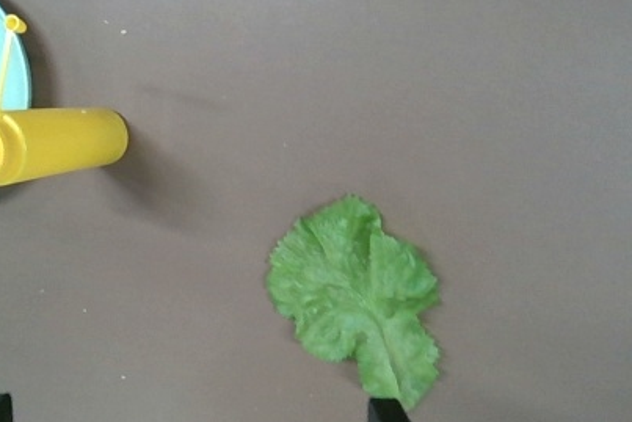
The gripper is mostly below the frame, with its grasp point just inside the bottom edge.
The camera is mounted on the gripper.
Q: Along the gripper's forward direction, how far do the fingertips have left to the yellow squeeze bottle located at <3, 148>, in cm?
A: 20.8cm.
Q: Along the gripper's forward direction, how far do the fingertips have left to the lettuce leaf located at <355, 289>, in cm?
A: 27.7cm.
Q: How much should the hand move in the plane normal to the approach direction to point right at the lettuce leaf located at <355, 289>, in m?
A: 0.101m right, then 0.045m down.
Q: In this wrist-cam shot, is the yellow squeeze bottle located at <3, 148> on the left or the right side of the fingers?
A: Left.
